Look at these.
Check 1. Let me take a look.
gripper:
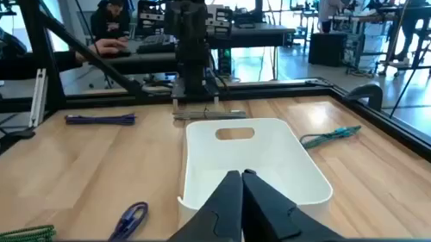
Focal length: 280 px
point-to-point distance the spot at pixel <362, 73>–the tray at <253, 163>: 4.229m.
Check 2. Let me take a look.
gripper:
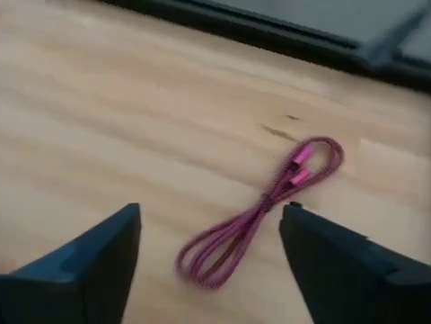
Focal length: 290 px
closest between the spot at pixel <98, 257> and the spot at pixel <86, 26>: The spot at pixel <98, 257>.
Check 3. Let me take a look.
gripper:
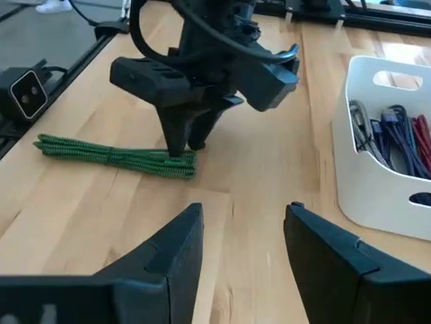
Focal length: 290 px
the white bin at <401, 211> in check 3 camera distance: 0.244m.
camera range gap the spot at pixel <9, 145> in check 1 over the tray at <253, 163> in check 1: 0.108m.
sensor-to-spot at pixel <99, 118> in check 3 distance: 0.356m.
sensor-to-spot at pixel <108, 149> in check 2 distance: 0.220m.
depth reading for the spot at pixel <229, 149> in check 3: 0.332m.
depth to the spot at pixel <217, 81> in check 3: 0.254m.
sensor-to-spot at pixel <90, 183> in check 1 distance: 0.405m.
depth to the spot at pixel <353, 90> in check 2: 0.267m.
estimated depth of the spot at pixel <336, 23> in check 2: 0.289m.
